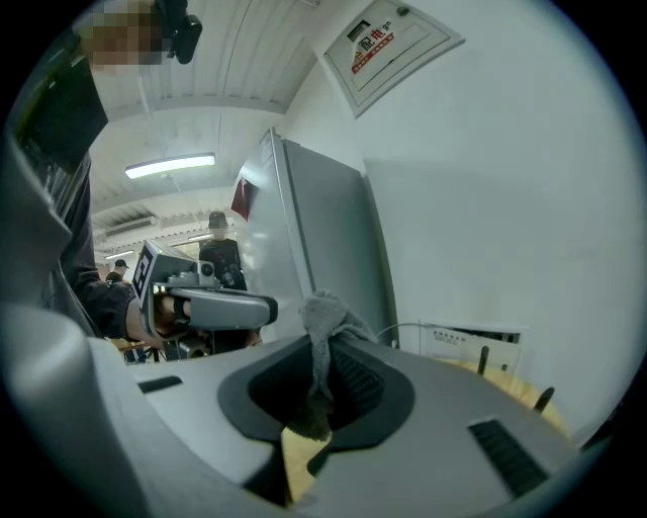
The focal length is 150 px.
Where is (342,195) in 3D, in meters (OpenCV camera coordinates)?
(0.077, -0.256, 0.604)

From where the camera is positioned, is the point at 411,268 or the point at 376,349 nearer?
the point at 376,349

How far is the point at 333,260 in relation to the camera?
0.509 m

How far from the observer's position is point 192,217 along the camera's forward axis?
3.151m

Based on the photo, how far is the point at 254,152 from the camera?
45.8cm

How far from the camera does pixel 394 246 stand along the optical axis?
0.495 meters

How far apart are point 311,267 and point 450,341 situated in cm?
49.5

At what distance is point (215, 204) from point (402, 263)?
13.770 ft

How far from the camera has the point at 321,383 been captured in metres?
0.094

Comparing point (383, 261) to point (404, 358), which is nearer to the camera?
point (404, 358)

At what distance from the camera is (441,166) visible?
312 mm

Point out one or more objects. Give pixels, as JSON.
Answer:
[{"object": "cloth", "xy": [330, 310]}]

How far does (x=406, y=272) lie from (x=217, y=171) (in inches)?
124.56

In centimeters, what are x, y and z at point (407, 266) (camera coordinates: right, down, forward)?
(27.9, 3.0, 46.8)

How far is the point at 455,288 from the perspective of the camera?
0.351m

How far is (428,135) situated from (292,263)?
1.733 feet

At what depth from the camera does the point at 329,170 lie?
567 mm

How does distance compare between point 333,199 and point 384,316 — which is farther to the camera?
point 384,316
